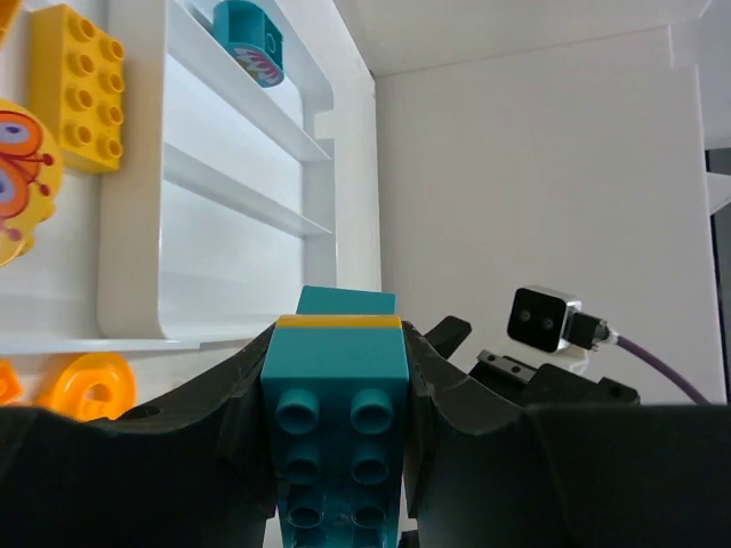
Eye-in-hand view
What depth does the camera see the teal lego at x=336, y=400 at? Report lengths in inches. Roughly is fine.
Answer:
About 4 inches
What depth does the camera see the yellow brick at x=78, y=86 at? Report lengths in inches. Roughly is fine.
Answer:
About 8 inches
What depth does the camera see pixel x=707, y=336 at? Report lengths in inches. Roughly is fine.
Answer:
About 28 inches
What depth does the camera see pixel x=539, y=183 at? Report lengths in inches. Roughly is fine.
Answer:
About 31 inches
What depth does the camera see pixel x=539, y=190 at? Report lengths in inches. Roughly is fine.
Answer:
About 31 inches
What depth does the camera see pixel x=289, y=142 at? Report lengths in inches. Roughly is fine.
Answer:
About 17 inches
